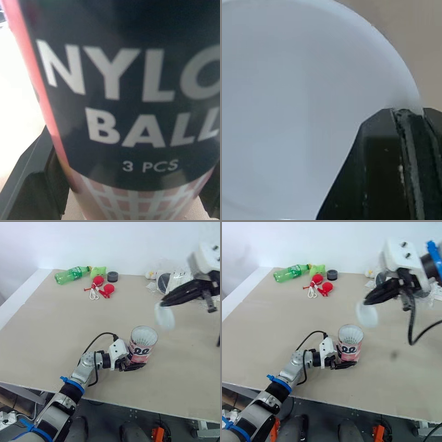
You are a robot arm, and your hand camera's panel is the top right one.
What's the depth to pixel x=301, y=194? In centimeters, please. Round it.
approx. 12 centimetres
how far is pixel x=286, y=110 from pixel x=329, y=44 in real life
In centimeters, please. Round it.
approx. 2 centimetres
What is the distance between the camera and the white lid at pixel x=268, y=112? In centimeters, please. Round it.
approx. 11 centimetres
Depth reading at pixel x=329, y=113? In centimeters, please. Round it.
approx. 11 centimetres
